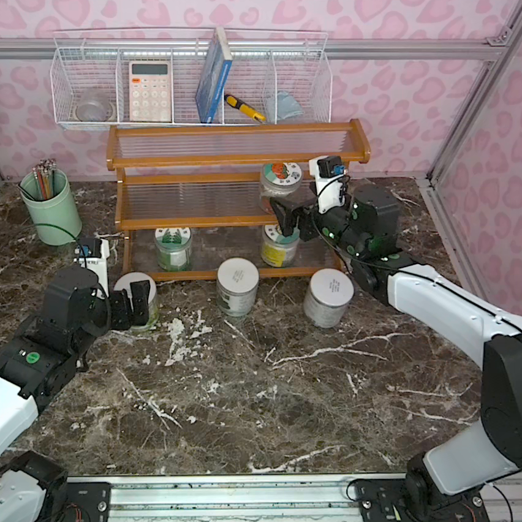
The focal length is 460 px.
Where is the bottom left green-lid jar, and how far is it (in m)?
(173, 244), 0.972 m
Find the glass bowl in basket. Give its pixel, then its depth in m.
(88, 110), 0.980 m
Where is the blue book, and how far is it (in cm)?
(211, 83), 90.5 cm
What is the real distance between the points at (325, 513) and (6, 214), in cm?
94.0
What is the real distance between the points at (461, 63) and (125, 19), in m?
0.75
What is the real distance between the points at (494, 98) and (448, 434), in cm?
73.2
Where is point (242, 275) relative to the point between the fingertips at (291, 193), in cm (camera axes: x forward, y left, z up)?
5.0, 8.7, -16.3
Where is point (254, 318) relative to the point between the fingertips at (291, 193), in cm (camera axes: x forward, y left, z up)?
9.8, 5.7, -26.1
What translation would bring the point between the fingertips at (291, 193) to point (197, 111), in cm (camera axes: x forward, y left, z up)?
13.9, 17.7, 18.7
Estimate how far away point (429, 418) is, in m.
0.84
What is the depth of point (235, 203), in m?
1.13
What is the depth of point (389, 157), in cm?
123.0
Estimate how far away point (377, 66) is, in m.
1.03
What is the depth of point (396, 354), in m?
0.92
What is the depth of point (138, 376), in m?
0.89
